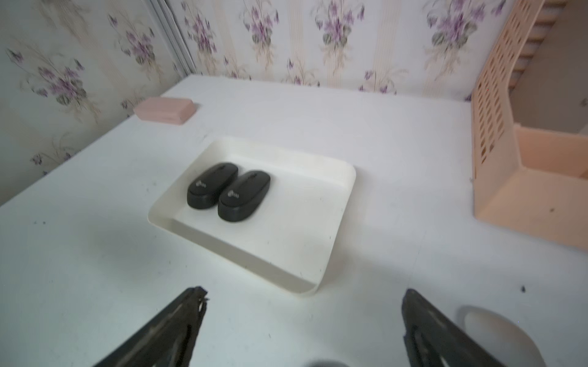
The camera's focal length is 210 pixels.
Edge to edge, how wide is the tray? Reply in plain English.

The width of the tray is 7.4 in.

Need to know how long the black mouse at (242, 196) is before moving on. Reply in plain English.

The length of the black mouse at (242, 196) is about 3.7 in.

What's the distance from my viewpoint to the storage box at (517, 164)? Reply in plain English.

The storage box at (517, 164) lies at roughly 7.9 in from the camera.

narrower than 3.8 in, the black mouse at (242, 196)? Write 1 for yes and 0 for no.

1

